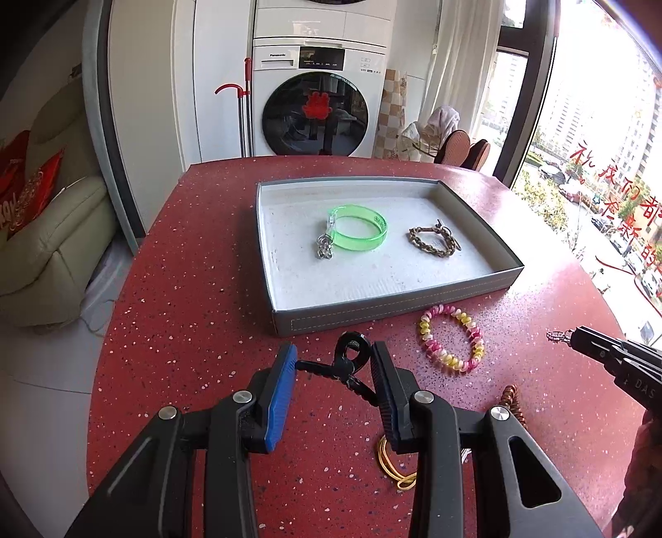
washing machine in frame:
Yes
grey tray pixel:
(393, 304)
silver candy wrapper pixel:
Not in this picture
